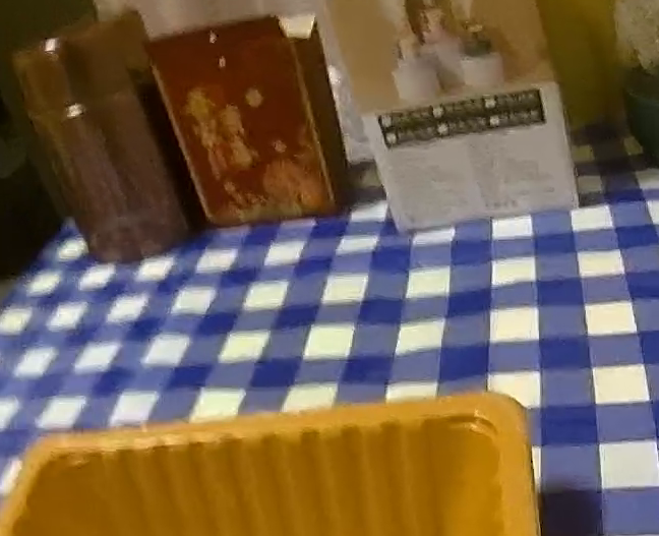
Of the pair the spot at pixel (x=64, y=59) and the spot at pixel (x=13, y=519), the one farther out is the spot at pixel (x=64, y=59).
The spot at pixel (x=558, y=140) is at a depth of 48.7 cm.
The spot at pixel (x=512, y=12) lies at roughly 44.7 cm from the camera.
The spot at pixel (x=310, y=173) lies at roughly 57.0 cm from the camera.
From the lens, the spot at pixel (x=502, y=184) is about 51.0 cm away.
